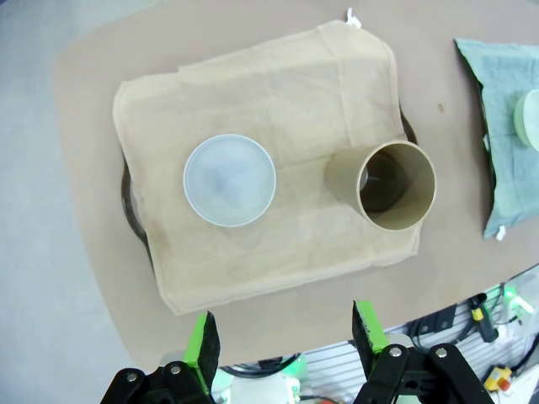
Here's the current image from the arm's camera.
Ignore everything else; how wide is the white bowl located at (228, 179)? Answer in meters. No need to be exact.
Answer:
0.13 meters.
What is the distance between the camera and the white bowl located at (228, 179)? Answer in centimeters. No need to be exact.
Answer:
41 centimeters.
